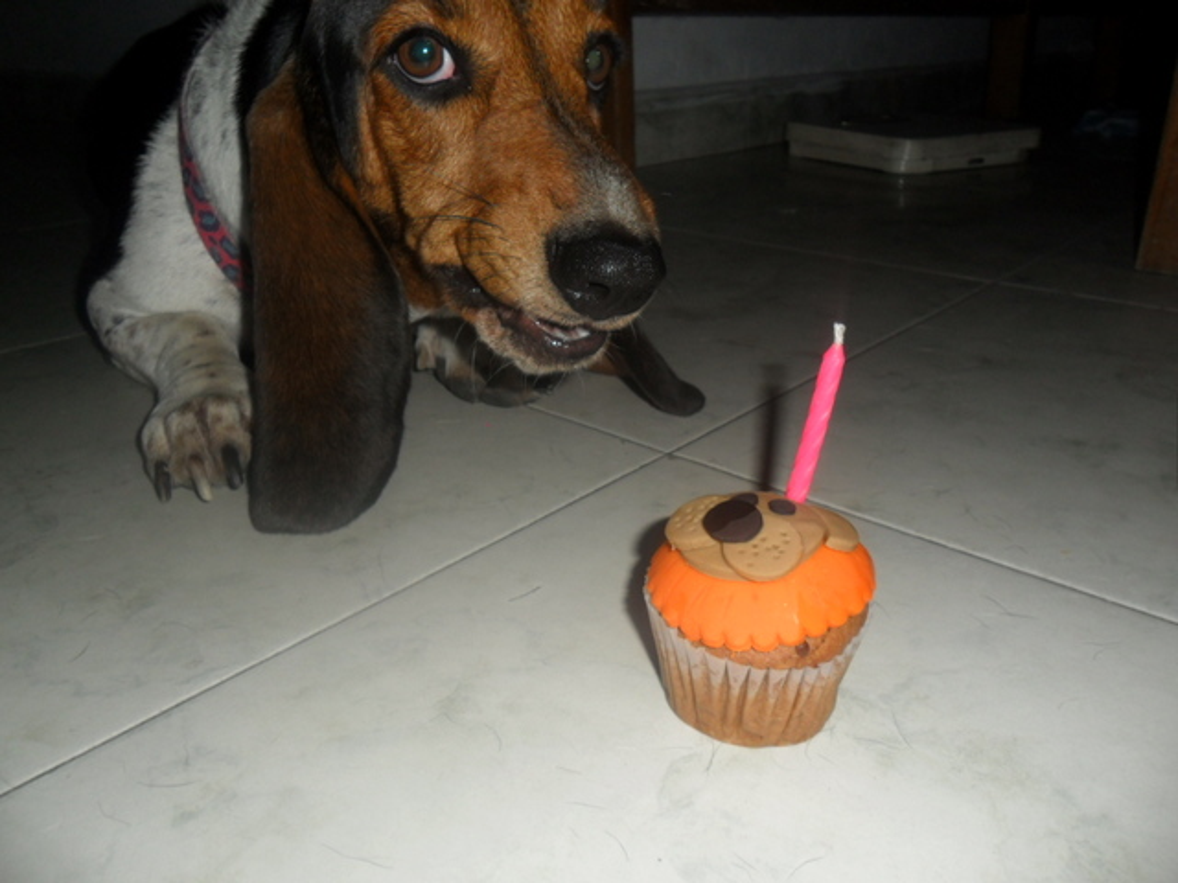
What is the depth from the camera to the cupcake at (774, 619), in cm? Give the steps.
Opposite edges: (756, 492), (756, 748)
True span across the line of sight ~ 7.9 cm
Span in pixels = 748 - 492 = 256 px
Focal length ~ 920 px
Depth = focal length * true span / span in pixels = 920 * 7.9 / 256 = 28.4 cm
